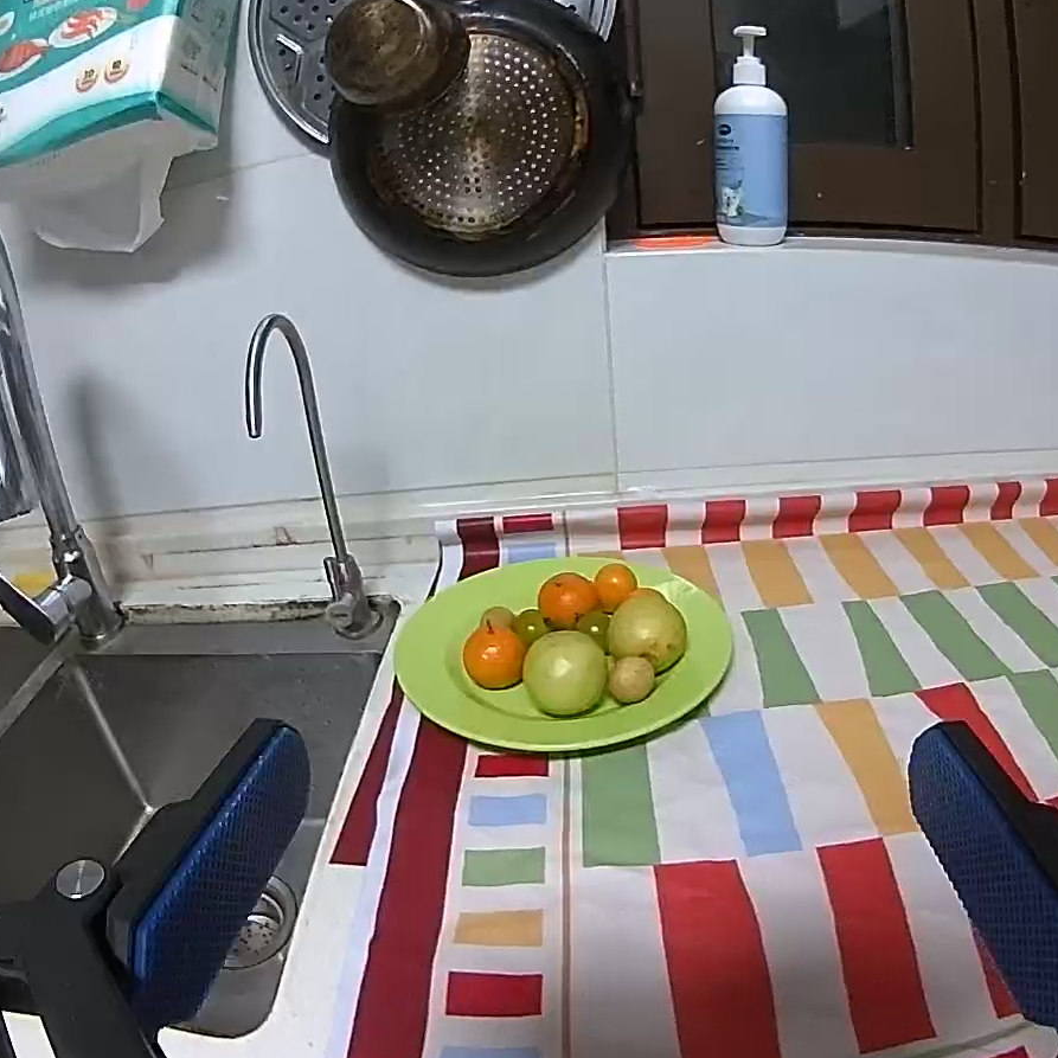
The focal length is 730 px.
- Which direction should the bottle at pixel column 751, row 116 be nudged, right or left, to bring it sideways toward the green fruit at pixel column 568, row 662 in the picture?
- Left.
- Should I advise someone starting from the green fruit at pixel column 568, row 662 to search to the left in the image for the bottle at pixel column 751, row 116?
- No.
